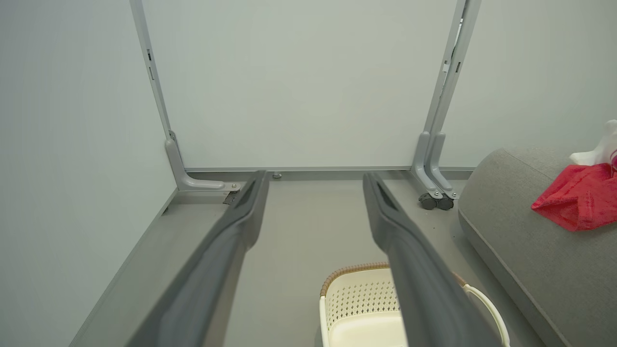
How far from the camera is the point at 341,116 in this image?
86.7cm

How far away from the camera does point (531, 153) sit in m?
0.54

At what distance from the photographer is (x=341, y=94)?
2.708 ft

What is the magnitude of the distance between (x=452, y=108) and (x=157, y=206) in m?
1.06

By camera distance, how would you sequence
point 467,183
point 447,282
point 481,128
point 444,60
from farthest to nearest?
point 481,128
point 444,60
point 467,183
point 447,282

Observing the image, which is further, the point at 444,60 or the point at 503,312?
the point at 444,60

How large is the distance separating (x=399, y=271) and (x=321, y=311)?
370mm

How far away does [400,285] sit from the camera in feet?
0.24

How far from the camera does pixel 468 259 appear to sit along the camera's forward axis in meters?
0.68

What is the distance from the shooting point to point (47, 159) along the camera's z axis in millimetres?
355

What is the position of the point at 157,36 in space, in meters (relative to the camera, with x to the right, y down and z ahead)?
(-0.443, -0.383, 0.681)

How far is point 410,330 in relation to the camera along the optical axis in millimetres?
63

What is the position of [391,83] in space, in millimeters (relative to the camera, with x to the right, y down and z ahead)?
(295, -289, 822)

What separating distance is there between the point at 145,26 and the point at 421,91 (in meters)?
0.91

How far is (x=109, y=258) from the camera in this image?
0.49 meters

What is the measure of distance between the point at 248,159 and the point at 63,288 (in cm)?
62.1

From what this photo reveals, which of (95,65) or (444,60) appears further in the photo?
(444,60)

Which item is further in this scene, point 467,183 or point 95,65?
point 467,183

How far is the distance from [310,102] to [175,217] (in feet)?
2.01

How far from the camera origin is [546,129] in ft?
3.11

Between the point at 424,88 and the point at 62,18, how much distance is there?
37.73 inches

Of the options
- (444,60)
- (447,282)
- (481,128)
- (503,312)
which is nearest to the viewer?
(447,282)

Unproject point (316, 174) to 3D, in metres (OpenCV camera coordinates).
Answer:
(0.040, 0.037, 1.033)
